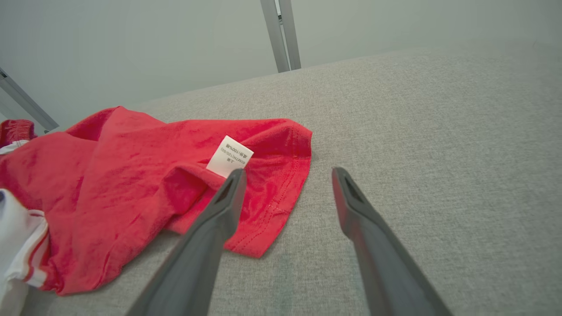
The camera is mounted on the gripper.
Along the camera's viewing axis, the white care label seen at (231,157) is 171 mm out.
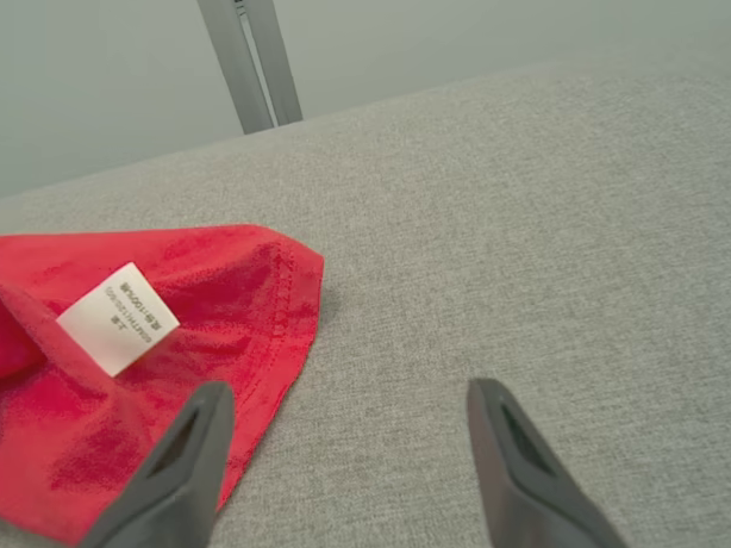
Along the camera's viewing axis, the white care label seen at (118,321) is 188 mm out.
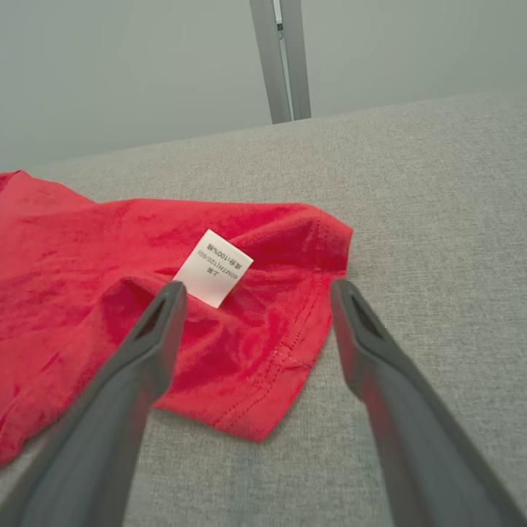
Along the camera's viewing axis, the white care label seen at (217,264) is 168 mm out.
